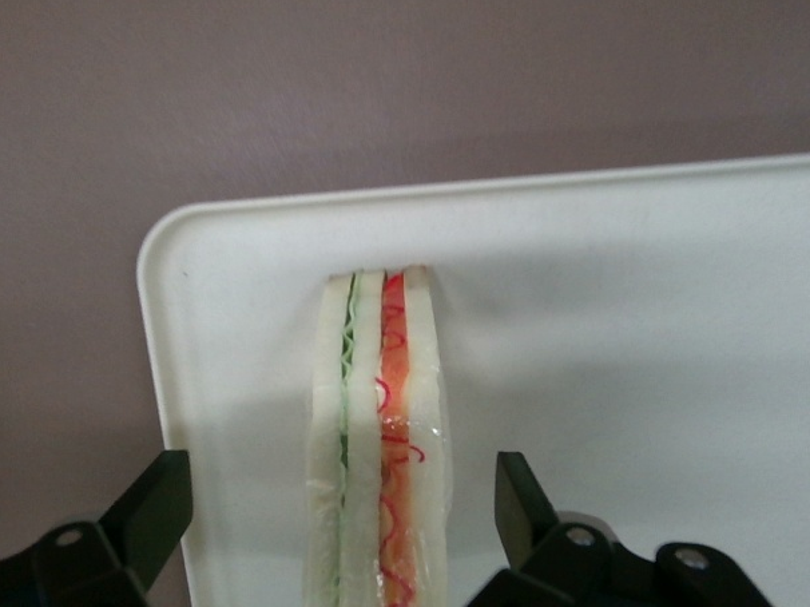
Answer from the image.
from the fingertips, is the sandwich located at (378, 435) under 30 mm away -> Yep
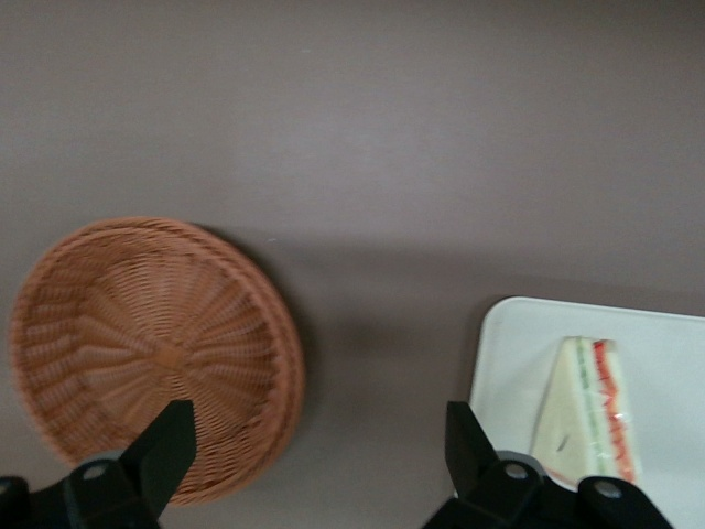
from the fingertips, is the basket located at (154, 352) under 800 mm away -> Yep
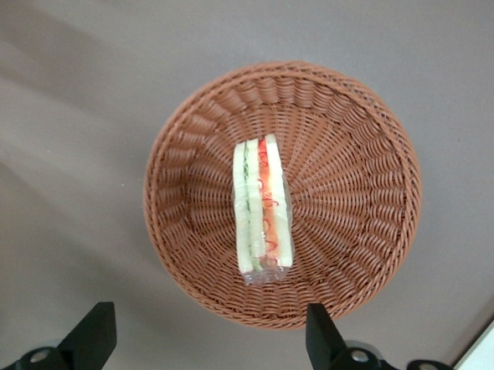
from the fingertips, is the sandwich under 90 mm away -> Nope
